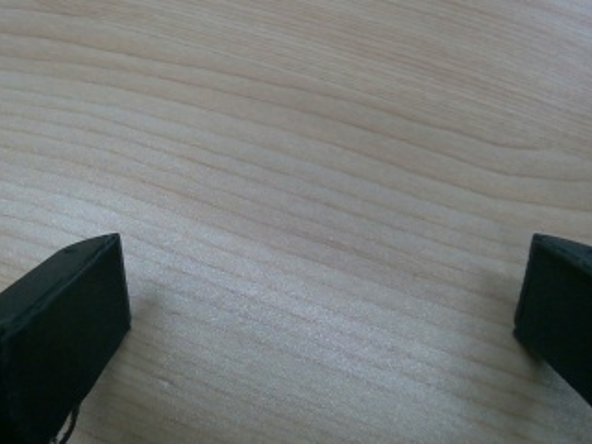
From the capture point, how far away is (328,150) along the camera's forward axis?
12.0 centimetres

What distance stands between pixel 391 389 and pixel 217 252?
54mm

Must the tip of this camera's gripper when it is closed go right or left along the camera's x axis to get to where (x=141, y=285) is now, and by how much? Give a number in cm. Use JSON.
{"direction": "left", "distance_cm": 4.5}

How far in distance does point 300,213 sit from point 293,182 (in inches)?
0.40

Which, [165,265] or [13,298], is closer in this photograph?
[13,298]

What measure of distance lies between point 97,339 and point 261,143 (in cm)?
7.2

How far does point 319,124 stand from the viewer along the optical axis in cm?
12.4

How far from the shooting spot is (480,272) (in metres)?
0.105

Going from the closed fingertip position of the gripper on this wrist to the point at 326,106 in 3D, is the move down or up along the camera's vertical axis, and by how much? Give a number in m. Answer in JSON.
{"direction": "up", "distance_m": 0.043}

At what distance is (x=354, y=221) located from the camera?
110mm

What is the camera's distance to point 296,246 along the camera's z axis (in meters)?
0.107

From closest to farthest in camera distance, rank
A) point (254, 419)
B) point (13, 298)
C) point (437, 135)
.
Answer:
point (13, 298)
point (254, 419)
point (437, 135)

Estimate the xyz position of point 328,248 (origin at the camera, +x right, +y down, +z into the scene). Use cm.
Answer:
(0.9, 0.7, 10.7)

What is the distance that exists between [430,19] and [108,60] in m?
0.114

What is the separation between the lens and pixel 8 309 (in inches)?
2.17

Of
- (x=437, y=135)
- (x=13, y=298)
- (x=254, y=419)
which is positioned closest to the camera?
(x=13, y=298)

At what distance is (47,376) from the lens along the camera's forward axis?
58 mm

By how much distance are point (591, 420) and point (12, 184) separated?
159mm

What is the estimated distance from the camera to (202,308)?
100mm

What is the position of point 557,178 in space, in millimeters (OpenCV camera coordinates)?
(75, -13, 117)

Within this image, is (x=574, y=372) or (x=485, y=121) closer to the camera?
(x=574, y=372)

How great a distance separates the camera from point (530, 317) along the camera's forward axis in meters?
0.083

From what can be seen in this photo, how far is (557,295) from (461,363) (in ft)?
0.098

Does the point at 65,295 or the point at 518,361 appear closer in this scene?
the point at 65,295

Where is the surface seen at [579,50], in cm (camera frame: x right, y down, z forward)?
(9.8, -5.9, 14.0)

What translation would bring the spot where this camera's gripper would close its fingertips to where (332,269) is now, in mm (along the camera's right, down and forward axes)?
(3, 6, -8)

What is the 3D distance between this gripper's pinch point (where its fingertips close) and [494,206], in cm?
5.1
